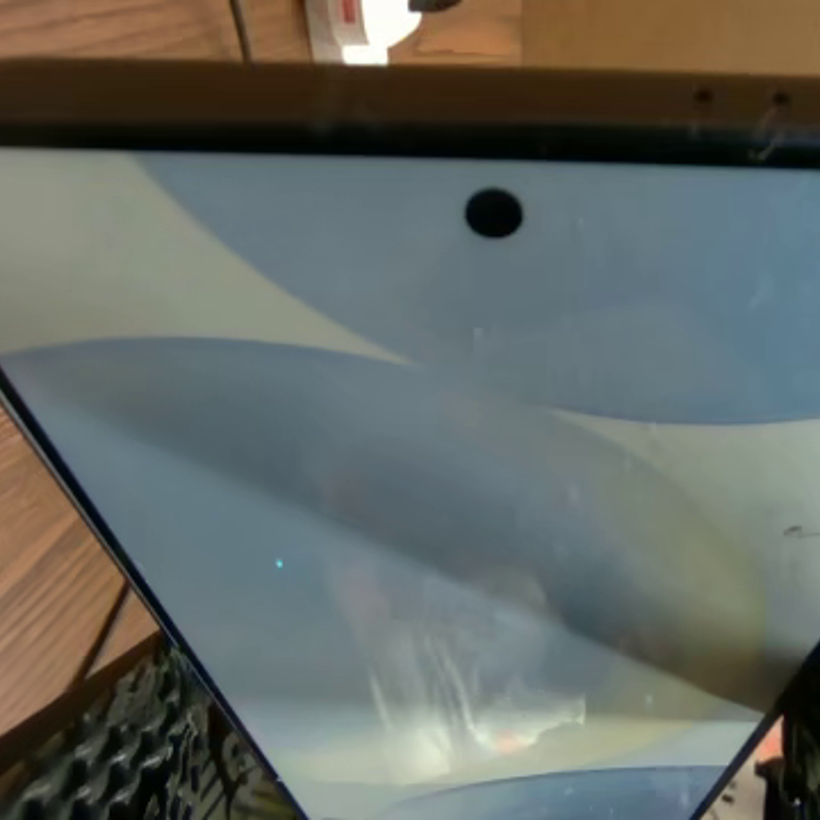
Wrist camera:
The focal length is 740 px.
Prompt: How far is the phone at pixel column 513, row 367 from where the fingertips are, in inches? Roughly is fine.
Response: 2

